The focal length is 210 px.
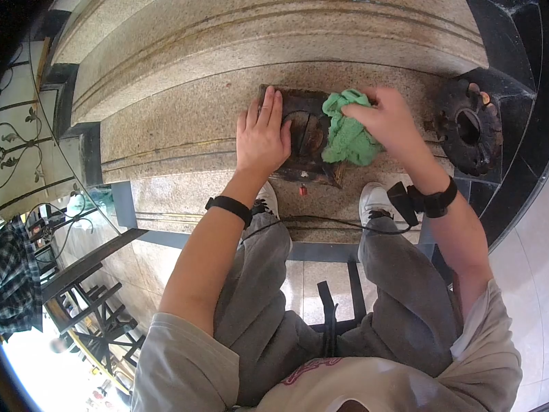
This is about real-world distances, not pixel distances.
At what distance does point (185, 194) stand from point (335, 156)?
25.28 inches

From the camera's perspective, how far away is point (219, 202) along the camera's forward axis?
1.095 feet

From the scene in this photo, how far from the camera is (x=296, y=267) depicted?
0.959 m

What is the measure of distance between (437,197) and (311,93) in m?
0.294

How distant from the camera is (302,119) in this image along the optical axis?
15.45 inches

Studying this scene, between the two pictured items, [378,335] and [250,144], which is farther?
[250,144]

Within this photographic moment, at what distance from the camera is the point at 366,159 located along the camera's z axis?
29.9 centimetres

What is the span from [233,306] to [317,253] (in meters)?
0.690

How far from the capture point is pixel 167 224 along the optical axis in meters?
0.832

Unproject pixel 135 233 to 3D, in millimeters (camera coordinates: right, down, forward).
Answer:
(-753, 141, 953)

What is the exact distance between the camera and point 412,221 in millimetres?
278

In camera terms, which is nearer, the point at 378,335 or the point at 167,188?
the point at 378,335

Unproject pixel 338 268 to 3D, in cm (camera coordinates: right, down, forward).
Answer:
(28.9, 28.6, 90.5)

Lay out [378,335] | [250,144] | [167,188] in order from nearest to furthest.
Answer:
1. [378,335]
2. [250,144]
3. [167,188]

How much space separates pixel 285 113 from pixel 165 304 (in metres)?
0.383

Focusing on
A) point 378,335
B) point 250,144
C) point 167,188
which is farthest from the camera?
point 167,188

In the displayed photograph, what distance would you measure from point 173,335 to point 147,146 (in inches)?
23.43

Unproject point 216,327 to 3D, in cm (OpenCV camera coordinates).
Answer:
(-7.6, 14.8, 22.3)

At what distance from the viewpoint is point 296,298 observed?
0.999 m

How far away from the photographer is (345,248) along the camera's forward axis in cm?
86.3

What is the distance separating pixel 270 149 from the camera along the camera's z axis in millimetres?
349

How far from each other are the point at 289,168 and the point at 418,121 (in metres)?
0.330
